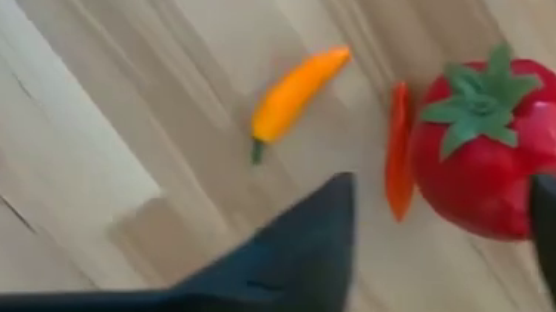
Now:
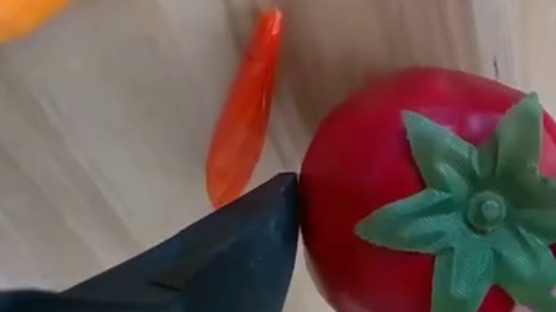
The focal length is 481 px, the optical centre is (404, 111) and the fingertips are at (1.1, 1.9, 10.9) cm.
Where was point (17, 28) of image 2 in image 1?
[282, 130]
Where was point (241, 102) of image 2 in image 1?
[396, 143]
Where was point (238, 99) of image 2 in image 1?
[394, 142]
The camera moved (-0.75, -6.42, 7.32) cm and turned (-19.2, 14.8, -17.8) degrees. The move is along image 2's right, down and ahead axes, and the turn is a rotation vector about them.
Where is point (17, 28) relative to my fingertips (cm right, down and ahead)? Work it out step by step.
Match in image 1: (282, 130)
Lens distortion: small
Corrected for the turn = (282, 130) rotated by (19.2, -14.8, 17.8) degrees = (153, -109)
Parallax in y = -109 − 28 = -137 px
Pixels from centre = -109 − 111 = -220 px
Depth = (focal length × move down − pixels from centre × move ahead) / parallax = (481 × (-6.42) − (-220) × 7.32) / (-137) = (-3088.02 − (-1610.4)) / (-137) = -1477.62 / (-137) = 10.8 cm
Right of the camera = (x − centre x) × depth / focal length = (17 − 404) × 10.8 / 481 = -8.7 cm
Down from the camera = (y − centre y) × depth / focal length = (28 − 111) × 10.8 / 481 = -1.9 cm
From the fingertips = (right, down, depth) − fingertips = (-8.7, -1.9, 10.8) − (1.1, 1.9, 10.9) = (-9.8, -3.8, -0.1) cm
If I closed now, would that point be between the fingertips? no
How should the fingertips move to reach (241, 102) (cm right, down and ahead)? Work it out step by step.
Match in image 1: (396, 143)
Lens distortion: small
Corrected for the turn = (396, 143) rotated by (19.2, -14.8, 17.8) degrees = (283, -47)
Parallax in y = -47 − 102 = -149 px
Pixels from centre = -47 − 111 = -158 px
Depth = (focal length × move down − pixels from centre × move ahead) / parallax = (481 × (-6.42) − (-158) × 7.32) / (-149) = (-3088.02 − (-1156.56)) / (-149) = -1931.46 / (-149) = 13.0 cm
Right of the camera = (x − centre x) × depth / focal length = (241 − 404) × 13.0 / 481 = -4.4 cm
Down from the camera = (y − centre y) × depth / focal length = (102 − 111) × 13.0 / 481 = -0.2 cm
From the fingertips = (right, down, depth) − fingertips = (-4.4, -0.2, 13.0) − (1.1, 1.9, 10.9) = (-5.5, -2.1, 2.1) cm
If I closed now, would that point be between the fingertips? no
